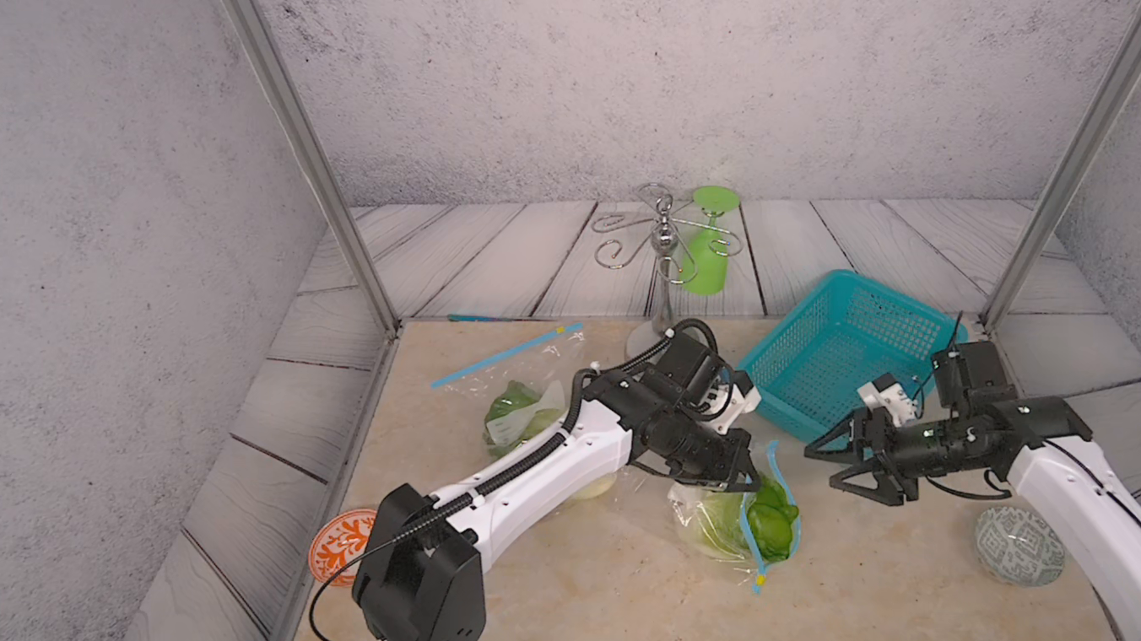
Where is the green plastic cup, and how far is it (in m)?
(708, 261), 1.093 m
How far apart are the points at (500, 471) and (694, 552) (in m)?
0.48
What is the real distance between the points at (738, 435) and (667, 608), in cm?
31.1
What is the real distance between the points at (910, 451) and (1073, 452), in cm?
16.3
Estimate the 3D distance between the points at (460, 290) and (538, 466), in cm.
78.7
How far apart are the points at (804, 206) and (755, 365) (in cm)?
28.9
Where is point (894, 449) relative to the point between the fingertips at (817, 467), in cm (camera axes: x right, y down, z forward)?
6.2, -3.3, -8.0
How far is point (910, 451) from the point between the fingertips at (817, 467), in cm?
12.1
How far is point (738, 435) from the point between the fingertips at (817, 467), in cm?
12.1
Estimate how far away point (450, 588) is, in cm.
44.3
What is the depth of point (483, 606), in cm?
48.9
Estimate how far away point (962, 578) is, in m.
0.90
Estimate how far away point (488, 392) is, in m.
1.05
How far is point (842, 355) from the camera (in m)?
1.19
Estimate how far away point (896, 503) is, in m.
0.72
